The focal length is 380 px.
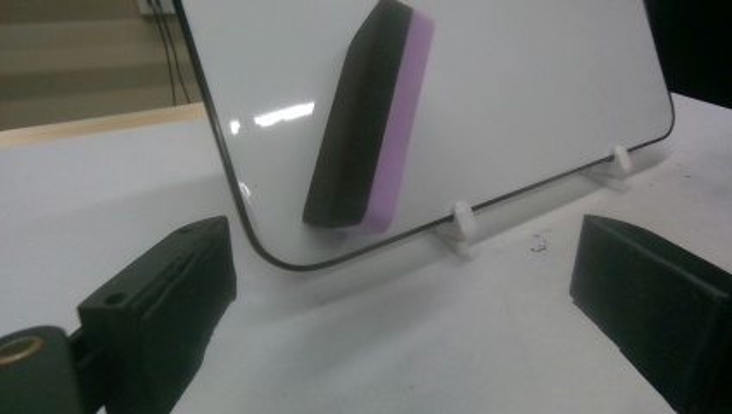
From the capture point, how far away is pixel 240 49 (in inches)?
7.41

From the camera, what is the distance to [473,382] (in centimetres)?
17.6

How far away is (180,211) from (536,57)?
278mm

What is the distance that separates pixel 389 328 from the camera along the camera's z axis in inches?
7.78

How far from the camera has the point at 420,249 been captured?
0.805ft

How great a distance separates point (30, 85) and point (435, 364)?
138.5 centimetres

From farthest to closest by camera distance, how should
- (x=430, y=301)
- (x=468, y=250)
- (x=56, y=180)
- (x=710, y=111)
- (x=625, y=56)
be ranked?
(x=710, y=111) > (x=625, y=56) > (x=56, y=180) > (x=468, y=250) > (x=430, y=301)

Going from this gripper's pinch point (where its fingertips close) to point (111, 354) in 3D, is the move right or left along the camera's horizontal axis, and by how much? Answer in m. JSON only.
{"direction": "left", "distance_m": 0.050}

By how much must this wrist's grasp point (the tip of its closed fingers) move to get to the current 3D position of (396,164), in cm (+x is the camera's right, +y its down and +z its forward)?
(0.3, -2.6, 4.9)

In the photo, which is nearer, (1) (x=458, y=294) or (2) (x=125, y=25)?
(1) (x=458, y=294)

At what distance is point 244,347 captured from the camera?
0.186m

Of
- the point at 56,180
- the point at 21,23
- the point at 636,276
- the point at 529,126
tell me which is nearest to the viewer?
the point at 636,276

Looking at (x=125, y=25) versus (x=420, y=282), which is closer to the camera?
(x=420, y=282)

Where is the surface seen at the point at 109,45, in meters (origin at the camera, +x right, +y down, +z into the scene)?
(-0.740, -0.466, 1.071)

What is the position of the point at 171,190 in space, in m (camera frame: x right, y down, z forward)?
(-0.147, -0.013, 0.283)

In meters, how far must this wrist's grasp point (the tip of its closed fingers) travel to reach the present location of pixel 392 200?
0.049

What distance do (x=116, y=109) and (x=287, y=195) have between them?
48.70 inches

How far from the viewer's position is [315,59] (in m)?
0.203

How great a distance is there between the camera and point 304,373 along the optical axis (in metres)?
0.176

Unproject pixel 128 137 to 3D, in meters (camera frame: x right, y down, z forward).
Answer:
(-0.218, -0.064, 0.342)

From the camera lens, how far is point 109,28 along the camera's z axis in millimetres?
1053

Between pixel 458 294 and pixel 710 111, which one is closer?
pixel 458 294

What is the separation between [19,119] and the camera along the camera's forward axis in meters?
1.089

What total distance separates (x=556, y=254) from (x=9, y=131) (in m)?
0.533

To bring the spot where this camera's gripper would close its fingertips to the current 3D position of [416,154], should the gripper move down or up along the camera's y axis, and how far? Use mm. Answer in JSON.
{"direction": "up", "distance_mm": 39}

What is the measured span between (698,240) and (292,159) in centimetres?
28.7
